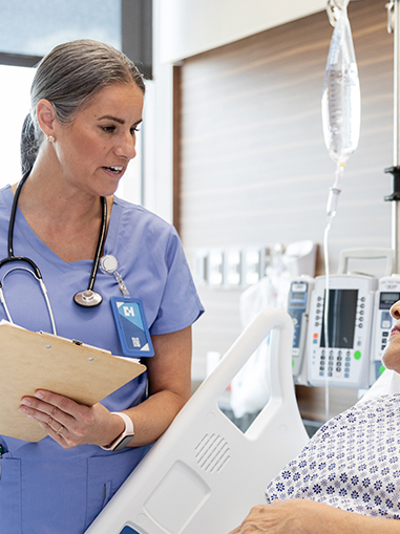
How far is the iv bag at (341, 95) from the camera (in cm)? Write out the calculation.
Endpoints: (341, 10), (341, 162)
Real size ~ 38.6 cm
Size in pixels = 162 - 10 = 152 px
Focal length ~ 860 px
Depth = focal length * real size / size in pixels = 860 * 38.6 / 152 = 218.4 cm
